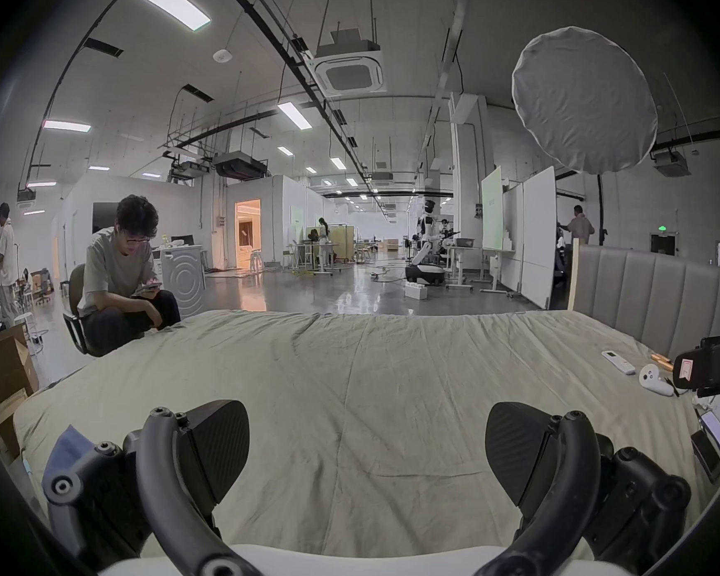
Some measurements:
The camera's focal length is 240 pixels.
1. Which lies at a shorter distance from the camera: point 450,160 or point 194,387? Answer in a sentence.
Point 194,387 is nearer.
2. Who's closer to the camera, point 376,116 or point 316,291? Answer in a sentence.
The nearer one is point 316,291.
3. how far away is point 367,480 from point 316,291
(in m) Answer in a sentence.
That's roughly 3.95m.
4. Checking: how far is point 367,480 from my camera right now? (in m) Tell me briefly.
About 0.25m from the camera.
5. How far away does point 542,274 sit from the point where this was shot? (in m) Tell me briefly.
About 2.38m from the camera.
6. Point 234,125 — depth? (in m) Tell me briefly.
4.01m, roughly.
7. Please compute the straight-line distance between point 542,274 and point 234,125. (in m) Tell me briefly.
About 6.43m.
